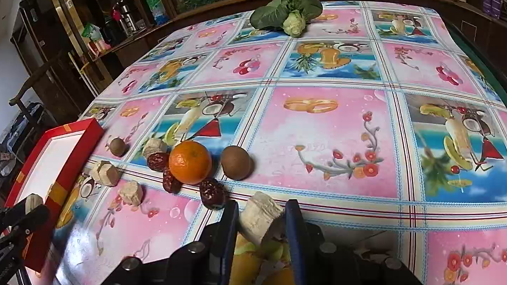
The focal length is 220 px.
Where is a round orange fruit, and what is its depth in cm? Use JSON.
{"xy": [190, 159], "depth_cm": 15.9}
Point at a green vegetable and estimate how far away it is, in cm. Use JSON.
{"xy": [289, 12], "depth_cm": 32.6}
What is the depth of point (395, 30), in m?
0.303
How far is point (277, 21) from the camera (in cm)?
33.9
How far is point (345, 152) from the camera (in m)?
0.162
